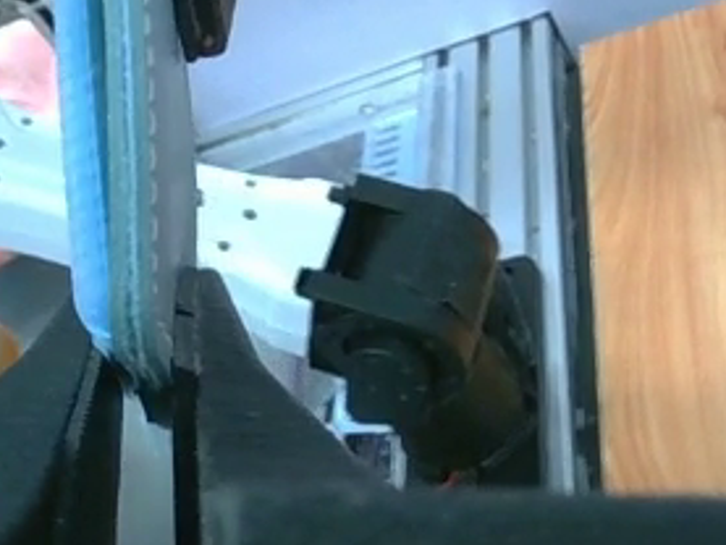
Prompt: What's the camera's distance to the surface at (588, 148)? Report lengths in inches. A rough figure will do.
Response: The camera is 26 inches from the surface at (588, 148).

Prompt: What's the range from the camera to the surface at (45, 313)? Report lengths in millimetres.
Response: Its depth is about 810 millimetres.

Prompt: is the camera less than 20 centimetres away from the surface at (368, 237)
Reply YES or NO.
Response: NO.

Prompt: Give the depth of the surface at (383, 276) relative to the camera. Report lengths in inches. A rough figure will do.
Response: It's 18 inches away.

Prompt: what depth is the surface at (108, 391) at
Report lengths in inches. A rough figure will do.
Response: It's 4 inches away.

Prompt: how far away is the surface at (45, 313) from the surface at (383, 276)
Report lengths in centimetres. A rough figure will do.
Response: I'd say 42 centimetres.

